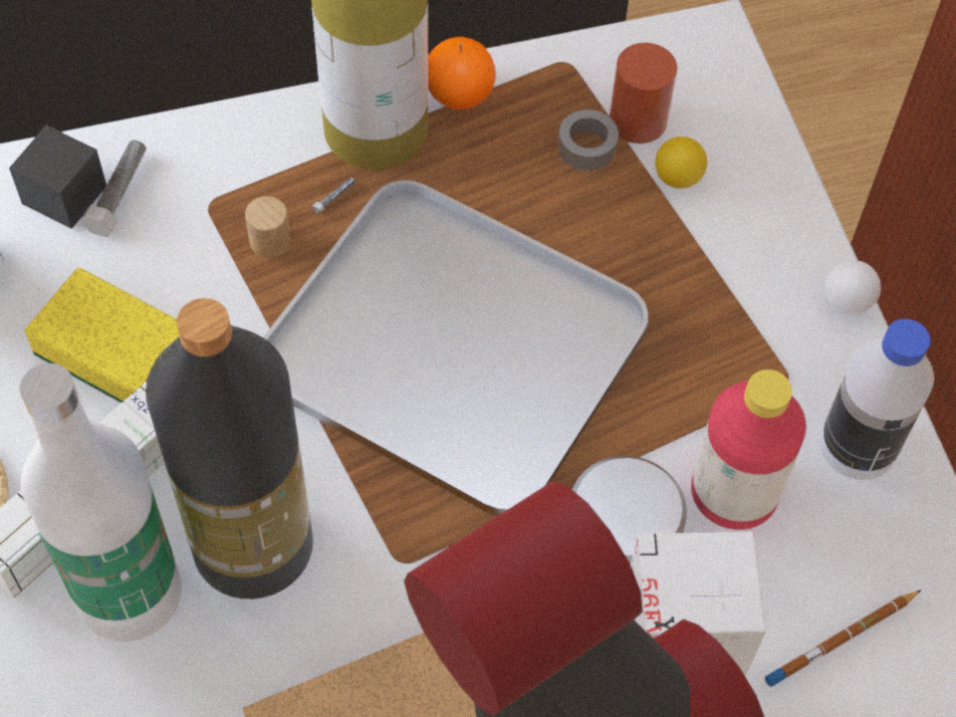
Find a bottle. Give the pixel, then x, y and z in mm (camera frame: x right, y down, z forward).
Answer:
(748, 451), at (184, 63, 1172)

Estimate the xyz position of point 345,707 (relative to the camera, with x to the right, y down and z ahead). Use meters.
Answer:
(-0.091, 0.238, 1.171)

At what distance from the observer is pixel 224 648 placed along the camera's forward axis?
121.3 cm

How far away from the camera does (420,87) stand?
53.82 inches

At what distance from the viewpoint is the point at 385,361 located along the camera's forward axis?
1.328 m

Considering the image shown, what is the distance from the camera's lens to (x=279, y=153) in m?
1.432

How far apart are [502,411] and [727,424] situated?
7.90 inches

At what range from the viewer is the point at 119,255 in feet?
4.519

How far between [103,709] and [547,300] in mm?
459

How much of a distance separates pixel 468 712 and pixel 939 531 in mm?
379

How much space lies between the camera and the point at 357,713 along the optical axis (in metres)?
1.169

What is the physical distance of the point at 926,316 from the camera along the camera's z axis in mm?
1821

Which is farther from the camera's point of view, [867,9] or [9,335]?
[867,9]

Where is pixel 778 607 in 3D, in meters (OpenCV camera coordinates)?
(0.216, 0.179, 1.237)

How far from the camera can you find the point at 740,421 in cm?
116.9

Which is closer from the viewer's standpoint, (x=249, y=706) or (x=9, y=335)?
(x=249, y=706)

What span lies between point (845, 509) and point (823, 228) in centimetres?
25.3

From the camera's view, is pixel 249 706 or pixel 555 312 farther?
pixel 555 312

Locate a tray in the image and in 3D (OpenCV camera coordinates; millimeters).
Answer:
(456, 345), at (-17, -10, 1337)
